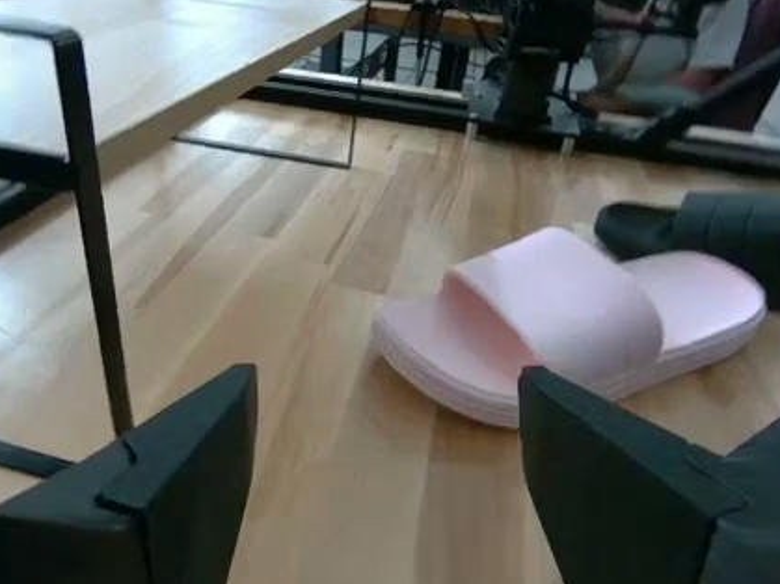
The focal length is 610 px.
Prompt: If the robot kept only the left half of the image, would the pink slide still be visible?
Response: No.

Prompt: If someone accidentally deleted half the image and the pink slide survived, which half went, left or right?
Response: Left.

